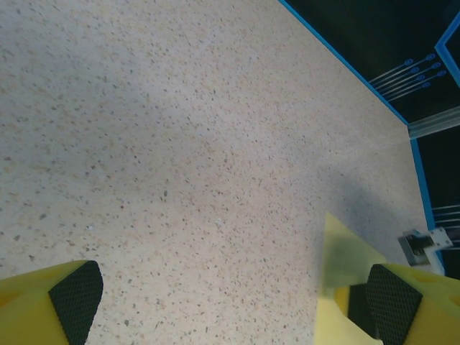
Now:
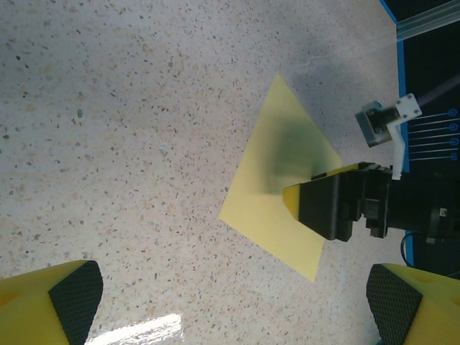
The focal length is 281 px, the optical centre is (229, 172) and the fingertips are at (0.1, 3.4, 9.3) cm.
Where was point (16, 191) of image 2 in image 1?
[122, 245]
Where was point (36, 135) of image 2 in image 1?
[138, 207]
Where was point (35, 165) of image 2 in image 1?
[135, 228]
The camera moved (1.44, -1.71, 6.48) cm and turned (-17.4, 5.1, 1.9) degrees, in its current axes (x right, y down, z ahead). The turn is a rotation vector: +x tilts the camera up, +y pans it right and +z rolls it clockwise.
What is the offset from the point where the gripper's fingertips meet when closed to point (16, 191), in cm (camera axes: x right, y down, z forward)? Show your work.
In image 1: (122, 245)
Lens distortion: small
Corrected for the turn = (122, 245) rotated by (17.4, -5.1, -1.9) degrees = (97, 163)
Disparity in x = 97 − 16 = 81 px
Pixels from centre = 97 − 229 = -132 px
Depth = (focal length × move right − pixels from centre × move ahead) / disparity = (281 × 1.44 − (-132) × 6.48) / 81 = (404.64 − (-855.36)) / 81 = 1260 / 81 = 15.6 cm
Right of the camera ≈ -12.0 cm
Down from the camera ≈ 1.1 cm
Offset = (right, down, depth) − fingertips = (-12.0, 1.1, 15.6) − (0.1, 3.4, 9.3) = (-12.1, -2.3, 6.3) cm
Would closing now pinch that exact spot? no
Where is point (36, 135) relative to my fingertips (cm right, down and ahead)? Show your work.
In image 1: (138, 207)
Lens distortion: small
Corrected for the turn = (138, 207) rotated by (17.4, -5.1, -1.9) degrees = (108, 124)
Disparity in x = 108 − 36 = 72 px
Pixels from centre = 108 − 229 = -121 px
Depth = (focal length × move right − pixels from centre × move ahead) / disparity = (281 × 1.44 − (-121) × 6.48) / 72 = (404.64 − (-784.08)) / 72 = 1188.72 / 72 = 16.5 cm
Right of the camera ≈ -11.5 cm
Down from the camera ≈ -2.2 cm
Offset = (right, down, depth) − fingertips = (-11.5, -2.2, 16.5) − (0.1, 3.4, 9.3) = (-11.6, -5.6, 7.2) cm
Would closing now pinch that exact spot? no
